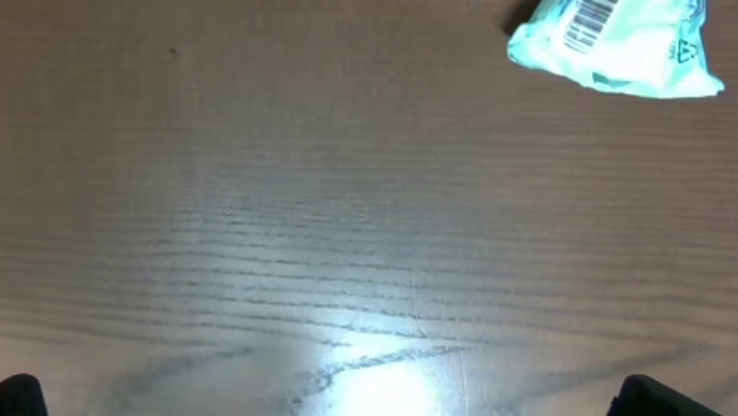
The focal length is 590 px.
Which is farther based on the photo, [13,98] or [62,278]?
[62,278]

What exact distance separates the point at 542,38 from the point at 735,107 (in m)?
0.103

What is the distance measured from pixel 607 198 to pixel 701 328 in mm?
84

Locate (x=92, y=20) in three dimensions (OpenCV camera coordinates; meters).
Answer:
(-0.120, -0.081, 0.244)

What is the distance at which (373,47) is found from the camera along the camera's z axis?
0.254 metres

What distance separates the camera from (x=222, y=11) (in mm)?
247

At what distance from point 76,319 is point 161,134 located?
0.342 feet

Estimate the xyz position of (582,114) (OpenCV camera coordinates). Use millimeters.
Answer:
(94, -42, 267)

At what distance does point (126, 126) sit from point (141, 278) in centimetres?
7.3

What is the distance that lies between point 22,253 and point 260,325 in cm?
12.0

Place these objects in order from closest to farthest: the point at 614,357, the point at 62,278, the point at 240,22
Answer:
the point at 240,22
the point at 62,278
the point at 614,357

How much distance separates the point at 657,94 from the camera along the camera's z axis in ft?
0.778

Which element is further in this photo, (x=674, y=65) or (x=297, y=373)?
(x=297, y=373)

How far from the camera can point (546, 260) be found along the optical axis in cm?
28.4

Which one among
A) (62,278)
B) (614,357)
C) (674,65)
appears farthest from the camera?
(614,357)

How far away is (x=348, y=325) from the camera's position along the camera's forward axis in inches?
11.29

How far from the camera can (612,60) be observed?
0.229m

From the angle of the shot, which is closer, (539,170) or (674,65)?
(674,65)

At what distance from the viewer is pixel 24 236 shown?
0.873ft

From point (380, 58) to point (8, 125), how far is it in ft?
0.562

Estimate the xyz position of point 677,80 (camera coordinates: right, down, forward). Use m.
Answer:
(0.117, -0.049, 0.230)

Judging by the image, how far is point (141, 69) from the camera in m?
0.250

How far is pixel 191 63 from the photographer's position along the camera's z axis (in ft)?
0.824
